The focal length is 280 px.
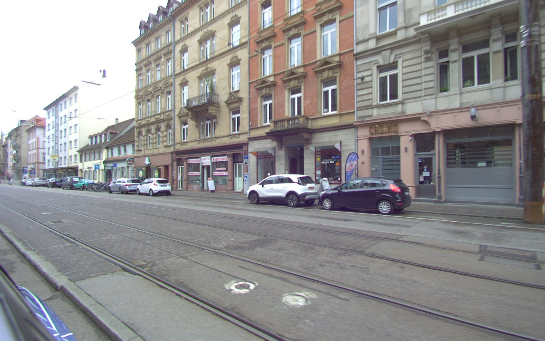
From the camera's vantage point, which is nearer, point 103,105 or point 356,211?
point 356,211

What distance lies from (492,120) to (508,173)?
234cm

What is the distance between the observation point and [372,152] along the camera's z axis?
55.7ft

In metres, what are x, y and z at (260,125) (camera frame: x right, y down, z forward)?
(-0.57, -3.27, 21.59)

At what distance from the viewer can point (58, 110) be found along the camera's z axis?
62149 mm

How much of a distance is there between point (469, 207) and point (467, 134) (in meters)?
3.86

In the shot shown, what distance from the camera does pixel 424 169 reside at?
1444 centimetres

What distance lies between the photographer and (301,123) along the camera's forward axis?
17935 millimetres

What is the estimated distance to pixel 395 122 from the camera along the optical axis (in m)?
15.1

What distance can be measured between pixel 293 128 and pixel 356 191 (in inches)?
298

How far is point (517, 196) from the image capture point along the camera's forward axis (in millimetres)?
12058

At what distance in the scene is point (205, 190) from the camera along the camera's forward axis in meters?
26.0

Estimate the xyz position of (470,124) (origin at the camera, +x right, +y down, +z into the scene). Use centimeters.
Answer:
(939, -205, 1315)

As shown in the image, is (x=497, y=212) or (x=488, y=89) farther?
(x=488, y=89)

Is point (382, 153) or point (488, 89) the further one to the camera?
point (382, 153)

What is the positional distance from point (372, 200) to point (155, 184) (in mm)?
18178

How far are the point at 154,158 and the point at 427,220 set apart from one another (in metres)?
30.0

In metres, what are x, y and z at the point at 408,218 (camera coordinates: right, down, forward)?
(4.33, 1.48, 8.75)

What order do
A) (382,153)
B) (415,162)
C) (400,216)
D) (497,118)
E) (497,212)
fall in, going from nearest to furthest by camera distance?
(400,216) → (497,212) → (497,118) → (415,162) → (382,153)

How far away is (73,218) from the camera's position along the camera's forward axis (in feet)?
30.4

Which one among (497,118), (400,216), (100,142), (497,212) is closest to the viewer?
(400,216)

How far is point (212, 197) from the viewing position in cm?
2092

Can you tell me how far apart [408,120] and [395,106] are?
3.24ft
